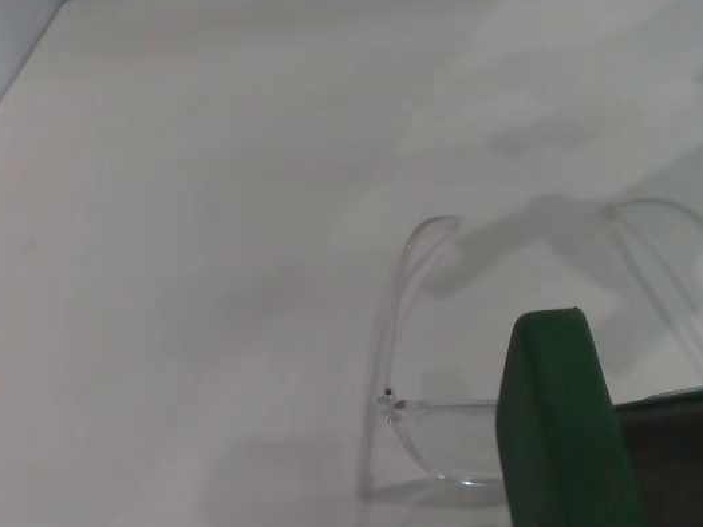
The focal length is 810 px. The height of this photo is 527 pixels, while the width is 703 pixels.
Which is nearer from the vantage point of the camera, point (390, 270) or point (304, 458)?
point (304, 458)

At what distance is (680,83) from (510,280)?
0.16 m

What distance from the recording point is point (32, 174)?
1.610 ft

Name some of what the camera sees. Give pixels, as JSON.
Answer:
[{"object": "clear glasses", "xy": [455, 454]}]

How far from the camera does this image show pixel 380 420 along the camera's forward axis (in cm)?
32.7

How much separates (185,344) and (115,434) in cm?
5.0

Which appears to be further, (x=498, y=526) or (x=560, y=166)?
(x=560, y=166)

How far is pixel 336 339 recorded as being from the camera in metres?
0.36

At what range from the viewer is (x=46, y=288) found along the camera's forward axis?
1.370 feet

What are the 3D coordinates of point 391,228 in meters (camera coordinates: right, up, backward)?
(0.020, 0.018, -0.402)

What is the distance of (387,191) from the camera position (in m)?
0.42

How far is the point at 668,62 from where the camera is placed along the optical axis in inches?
17.84

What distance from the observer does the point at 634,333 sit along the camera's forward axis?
0.33m

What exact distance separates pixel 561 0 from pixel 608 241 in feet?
0.71

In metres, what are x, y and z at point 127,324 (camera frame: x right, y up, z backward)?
(-0.107, -0.029, -0.390)

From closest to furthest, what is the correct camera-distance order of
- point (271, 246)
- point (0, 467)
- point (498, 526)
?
1. point (498, 526)
2. point (0, 467)
3. point (271, 246)

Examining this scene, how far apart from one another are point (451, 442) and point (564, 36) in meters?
0.28

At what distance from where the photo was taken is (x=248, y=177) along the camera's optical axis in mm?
451
